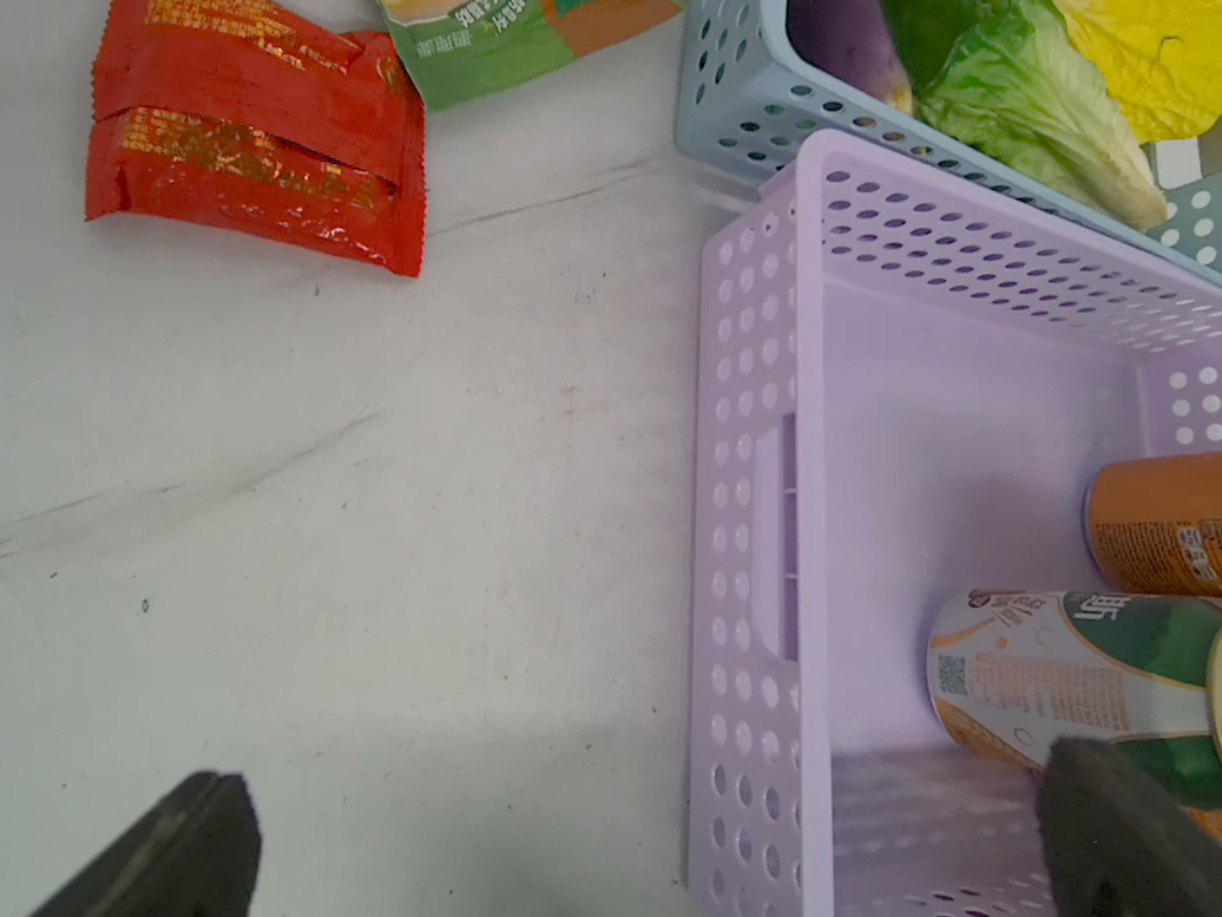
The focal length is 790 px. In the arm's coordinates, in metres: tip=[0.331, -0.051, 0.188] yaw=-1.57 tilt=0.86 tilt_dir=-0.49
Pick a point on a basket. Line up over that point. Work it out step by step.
Basket: pixel (944, 352)
Going straight down, the gripper lands at: (316, 663)
Gap right in the picture ≈ 0.284 m
Gap up in the picture ≈ 0.124 m
Picture right, in the arm's axes = (cos(yaw), sin(yaw)) = (cos(-1.57), sin(-1.57)) = (0.001, -1.000)
Picture up, in the arm's axes = (-sin(yaw), cos(yaw)) = (1.000, 0.001)
Move = gap right * picture right + gap up * picture up = 0.284 * (0.001, -1.000) + 0.124 * (1.000, 0.001) = (0.124, -0.284) m
Target = tip + move = (0.331, -0.051) + (0.124, -0.284) = (0.455, -0.335) m
Length of the move = sqrt(0.124^2 + (-0.284)^2) = 0.310 m
Lined up before moving (within 0.02 m)? 0.310 >= 0.02, so no
